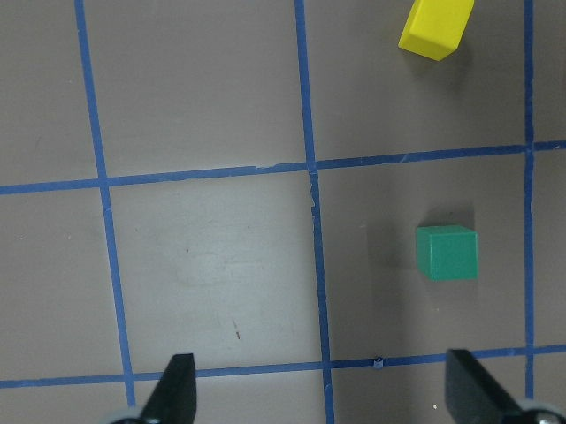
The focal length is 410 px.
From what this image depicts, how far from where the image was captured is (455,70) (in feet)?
1.459

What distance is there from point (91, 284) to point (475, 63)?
0.501 m

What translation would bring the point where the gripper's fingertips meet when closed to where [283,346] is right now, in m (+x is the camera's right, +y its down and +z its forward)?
(-0.015, 0.101, 0.327)

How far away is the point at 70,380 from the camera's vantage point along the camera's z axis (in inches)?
19.61

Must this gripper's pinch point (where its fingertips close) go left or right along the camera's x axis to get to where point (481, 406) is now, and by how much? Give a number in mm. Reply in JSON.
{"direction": "right", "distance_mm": 44}

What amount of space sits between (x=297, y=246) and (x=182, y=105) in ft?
0.668

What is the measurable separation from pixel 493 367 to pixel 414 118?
1.009 ft

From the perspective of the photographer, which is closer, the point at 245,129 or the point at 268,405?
the point at 245,129

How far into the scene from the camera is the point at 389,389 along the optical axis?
49.1 centimetres

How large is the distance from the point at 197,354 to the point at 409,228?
29.0 cm

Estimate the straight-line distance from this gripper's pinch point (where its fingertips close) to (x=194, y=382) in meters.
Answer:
0.047

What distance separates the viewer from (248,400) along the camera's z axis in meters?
0.497

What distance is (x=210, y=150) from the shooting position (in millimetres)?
461

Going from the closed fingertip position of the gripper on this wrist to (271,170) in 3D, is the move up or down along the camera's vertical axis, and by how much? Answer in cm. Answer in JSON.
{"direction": "up", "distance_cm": 10.7}

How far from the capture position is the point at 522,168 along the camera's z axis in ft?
1.495

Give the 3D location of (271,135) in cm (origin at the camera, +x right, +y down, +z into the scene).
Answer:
(-1.5, -8.7, 45.7)

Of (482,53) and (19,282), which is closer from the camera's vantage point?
(482,53)

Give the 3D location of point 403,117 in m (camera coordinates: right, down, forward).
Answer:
(0.130, -0.106, 0.452)

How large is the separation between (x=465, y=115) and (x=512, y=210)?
0.120 m

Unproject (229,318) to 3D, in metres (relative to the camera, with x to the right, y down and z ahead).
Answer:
(-0.066, 0.124, 0.484)

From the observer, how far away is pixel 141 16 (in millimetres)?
444

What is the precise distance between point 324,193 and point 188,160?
15.7 cm

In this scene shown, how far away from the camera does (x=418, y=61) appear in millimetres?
444

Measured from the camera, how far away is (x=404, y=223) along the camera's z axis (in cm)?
46.6

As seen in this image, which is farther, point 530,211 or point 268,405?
point 268,405
